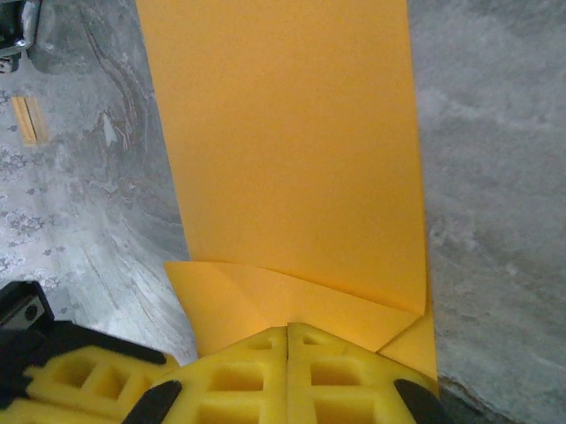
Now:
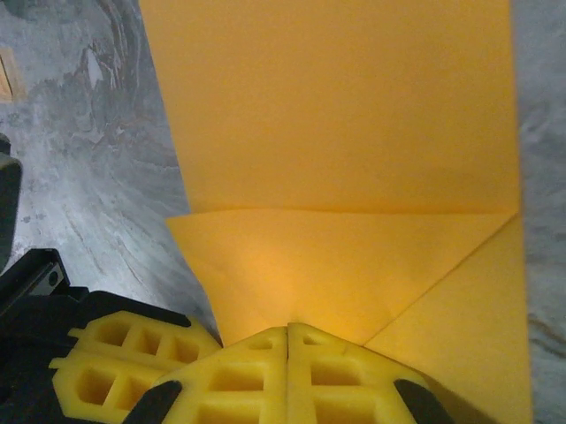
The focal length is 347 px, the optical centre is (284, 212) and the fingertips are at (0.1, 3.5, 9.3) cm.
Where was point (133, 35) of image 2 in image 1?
[142, 110]
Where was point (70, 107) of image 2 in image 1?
[88, 158]
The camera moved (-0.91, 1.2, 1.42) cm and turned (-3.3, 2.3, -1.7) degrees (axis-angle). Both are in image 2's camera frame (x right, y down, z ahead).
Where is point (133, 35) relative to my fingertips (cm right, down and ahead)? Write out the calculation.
Same point in image 1: (142, 110)
Lens distortion: small
Corrected for the turn = (142, 110) rotated by (3.3, -2.3, 1.7) degrees = (126, 81)
Disparity in y = 81 - 35 = 46 px
Pixels from centre = 81 - 212 = -131 px
Depth = (focal length * move down - pixels from centre * move ahead) / disparity = (347 * 1.2 - (-131) * 1.42) / 46 = (416.4 - (-186.02)) / 46 = 602.42 / 46 = 13.1 cm
Right of the camera: about -5.8 cm
Down from the camera: about -6.8 cm
Offset = (right, down, depth) - fingertips = (-5.8, -6.8, 13.1) - (0.1, 3.5, 9.3) = (-5.9, -10.3, 3.8) cm
Would the fingertips close on that exact spot? no
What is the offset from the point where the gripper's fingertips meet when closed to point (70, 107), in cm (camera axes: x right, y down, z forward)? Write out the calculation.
Same point in image 1: (88, 158)
Lens distortion: small
Corrected for the turn = (88, 158) rotated by (3.3, -2.3, 1.7) degrees = (69, 130)
Disparity in y = 130 - 107 = 23 px
Pixels from centre = 130 - 212 = -82 px
Depth = (focal length * move down - pixels from centre * move ahead) / disparity = (347 * 1.2 - (-82) * 1.42) / 23 = (416.4 - (-116.44)) / 23 = 532.84 / 23 = 23.2 cm
Right of the camera: about -14.5 cm
Down from the camera: about -7.1 cm
Offset = (right, down, depth) - fingertips = (-14.5, -7.1, 23.2) - (0.1, 3.5, 9.3) = (-14.6, -10.6, 13.9) cm
Would the fingertips close on that exact spot? no
